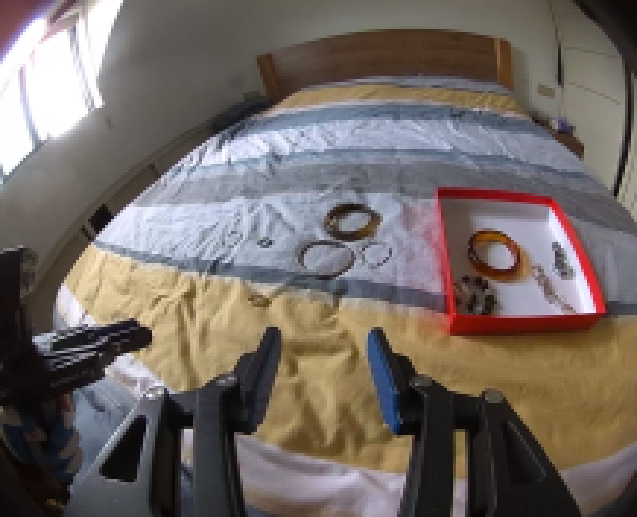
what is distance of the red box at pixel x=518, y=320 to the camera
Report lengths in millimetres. approximately 169 millimetres
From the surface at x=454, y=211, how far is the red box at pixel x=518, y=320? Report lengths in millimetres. approximately 199 millimetres
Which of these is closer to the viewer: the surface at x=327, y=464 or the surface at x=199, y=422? the surface at x=199, y=422
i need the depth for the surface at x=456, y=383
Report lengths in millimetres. approximately 175 millimetres
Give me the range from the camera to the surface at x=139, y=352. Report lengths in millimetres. approximately 267 millimetres
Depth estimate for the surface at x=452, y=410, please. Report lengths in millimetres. approximately 62 millimetres
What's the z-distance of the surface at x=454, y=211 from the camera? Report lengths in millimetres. approximately 318 millimetres
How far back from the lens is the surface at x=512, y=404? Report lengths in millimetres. approximately 144 millimetres
